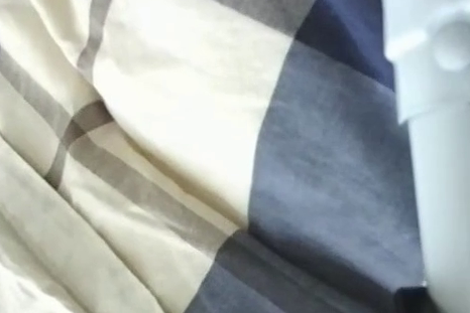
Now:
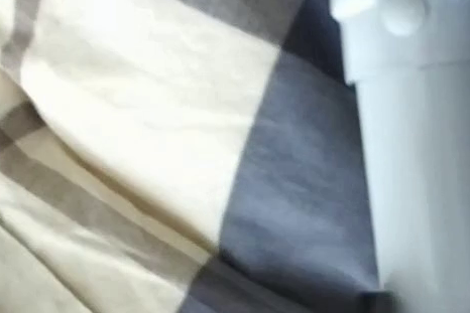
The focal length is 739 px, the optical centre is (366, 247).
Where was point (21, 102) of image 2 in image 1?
[94, 100]
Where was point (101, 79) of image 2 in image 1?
[155, 75]
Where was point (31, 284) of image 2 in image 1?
[90, 253]
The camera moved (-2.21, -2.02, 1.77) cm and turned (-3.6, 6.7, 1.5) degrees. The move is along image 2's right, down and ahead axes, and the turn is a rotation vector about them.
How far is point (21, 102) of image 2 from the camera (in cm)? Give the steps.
Match in image 1: (94, 100)
Lens distortion: small
Without the rotation = (94, 100) rotated by (3.6, -6.7, -1.5) degrees = (-19, 51)
Disparity in y = 51 - 102 = -51 px
Pixels from centre = 51 - 247 = -196 px
Depth = (focal length * move down - pixels from centre * move ahead) / disparity = (739 * (-2.02) - (-196) * 1.77) / (-51) = (-1492.78 - (-346.92)) / (-51) = -1145.86 / (-51) = 22.5 cm
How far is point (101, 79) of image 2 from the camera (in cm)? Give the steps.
Match in image 1: (155, 75)
Lens distortion: small
Without the rotation = (155, 75) rotated by (3.6, -6.7, -1.5) degrees = (48, 24)
Disparity in y = 24 - 79 = -55 px
Pixels from centre = 24 - 247 = -223 px
Depth = (focal length * move down - pixels from centre * move ahead) / disparity = (739 * (-2.02) - (-223) * 1.77) / (-55) = (-1492.78 - (-394.71)) / (-55) = -1098.07 / (-55) = 20.0 cm
